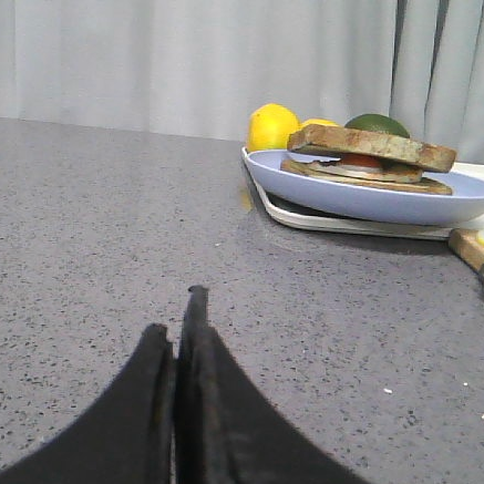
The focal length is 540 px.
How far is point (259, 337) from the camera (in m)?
0.301
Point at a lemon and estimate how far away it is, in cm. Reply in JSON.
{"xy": [274, 126], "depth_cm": 62.6}
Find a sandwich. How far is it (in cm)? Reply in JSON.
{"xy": [370, 155], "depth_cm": 48.3}
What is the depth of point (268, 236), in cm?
44.2
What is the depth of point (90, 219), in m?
0.439
